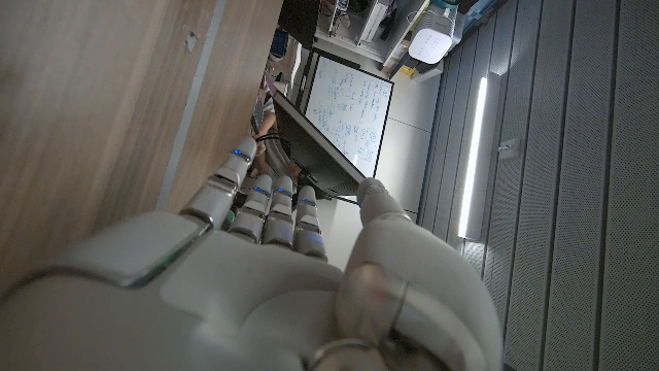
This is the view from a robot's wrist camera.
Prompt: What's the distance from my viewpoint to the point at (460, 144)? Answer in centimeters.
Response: The estimated depth of the point at (460, 144) from the camera is 209 cm.

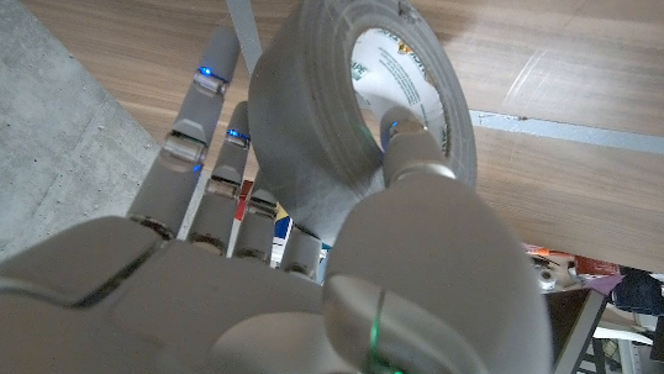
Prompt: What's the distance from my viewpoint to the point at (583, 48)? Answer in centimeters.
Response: The estimated depth of the point at (583, 48) from the camera is 18 cm.

